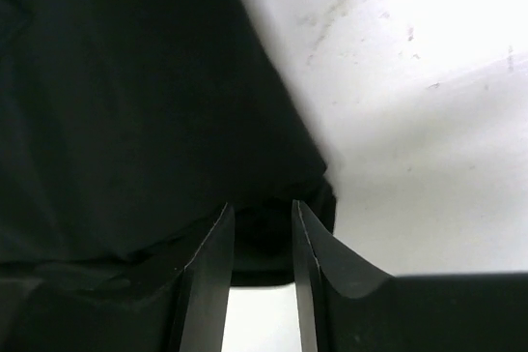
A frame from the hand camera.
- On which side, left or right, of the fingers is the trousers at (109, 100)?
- left
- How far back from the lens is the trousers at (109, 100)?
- approx. 22.7 cm
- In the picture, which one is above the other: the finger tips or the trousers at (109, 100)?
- the trousers at (109, 100)
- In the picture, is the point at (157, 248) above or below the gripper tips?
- below
